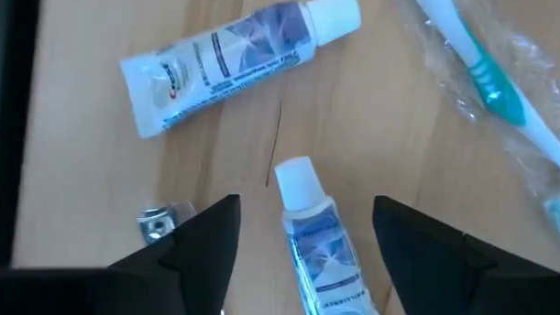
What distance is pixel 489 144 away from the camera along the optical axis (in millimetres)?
126

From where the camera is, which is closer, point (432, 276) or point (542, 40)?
point (432, 276)

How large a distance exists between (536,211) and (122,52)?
19.7 cm

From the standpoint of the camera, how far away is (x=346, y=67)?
0.417ft

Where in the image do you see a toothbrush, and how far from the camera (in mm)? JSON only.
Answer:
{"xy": [489, 86], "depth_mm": 115}

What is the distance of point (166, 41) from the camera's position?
0.131 m

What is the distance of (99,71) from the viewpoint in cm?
13.5

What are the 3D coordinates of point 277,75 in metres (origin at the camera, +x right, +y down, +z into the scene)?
(-0.001, -0.036, 0.129)

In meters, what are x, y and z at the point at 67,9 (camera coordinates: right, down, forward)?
(-0.096, -0.067, 0.133)

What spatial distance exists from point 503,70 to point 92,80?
181mm

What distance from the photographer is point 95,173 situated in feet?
0.461

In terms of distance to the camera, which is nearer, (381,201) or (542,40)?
(381,201)

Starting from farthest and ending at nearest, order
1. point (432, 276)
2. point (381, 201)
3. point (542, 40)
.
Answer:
point (542, 40) > point (381, 201) > point (432, 276)

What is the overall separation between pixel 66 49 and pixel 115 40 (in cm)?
2.4

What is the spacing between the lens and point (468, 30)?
0.115 m

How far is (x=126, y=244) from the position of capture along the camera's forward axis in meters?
0.143

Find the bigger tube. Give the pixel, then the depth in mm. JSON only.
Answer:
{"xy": [237, 54], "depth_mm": 113}

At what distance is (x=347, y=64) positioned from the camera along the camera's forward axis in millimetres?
127

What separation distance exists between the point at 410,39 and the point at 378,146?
0.047 meters

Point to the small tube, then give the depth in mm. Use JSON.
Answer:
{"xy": [316, 237], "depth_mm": 118}
